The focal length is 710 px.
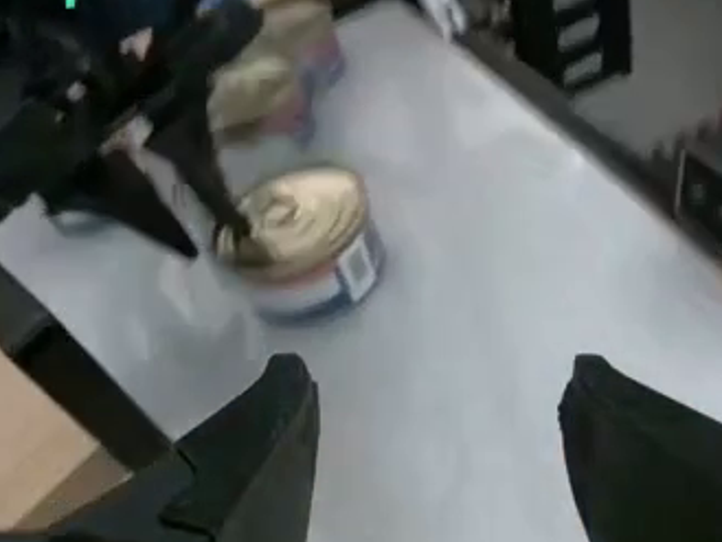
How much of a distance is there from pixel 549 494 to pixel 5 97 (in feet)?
0.862

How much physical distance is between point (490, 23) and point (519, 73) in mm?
230

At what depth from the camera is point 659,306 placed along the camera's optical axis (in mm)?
325

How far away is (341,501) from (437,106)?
0.304m

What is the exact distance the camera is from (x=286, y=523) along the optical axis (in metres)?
0.082

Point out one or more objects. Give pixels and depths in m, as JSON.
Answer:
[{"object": "gold-topped tin", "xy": [301, 233], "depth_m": 0.371}]

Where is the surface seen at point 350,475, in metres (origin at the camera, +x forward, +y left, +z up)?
(0.311, 0.005, -0.089)

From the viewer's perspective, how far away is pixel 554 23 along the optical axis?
0.723 m

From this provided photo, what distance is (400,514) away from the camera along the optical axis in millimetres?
291

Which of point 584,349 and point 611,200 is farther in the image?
point 611,200

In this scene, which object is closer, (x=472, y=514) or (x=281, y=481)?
(x=281, y=481)

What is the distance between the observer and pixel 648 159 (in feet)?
1.300

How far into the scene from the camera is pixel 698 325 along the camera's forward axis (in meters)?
0.311

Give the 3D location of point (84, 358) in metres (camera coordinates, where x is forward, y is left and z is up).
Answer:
(0.144, 0.056, -0.018)

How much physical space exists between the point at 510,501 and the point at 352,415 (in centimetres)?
8.7

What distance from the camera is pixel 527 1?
0.703m

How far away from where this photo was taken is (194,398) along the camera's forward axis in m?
0.373

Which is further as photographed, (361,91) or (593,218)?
(361,91)
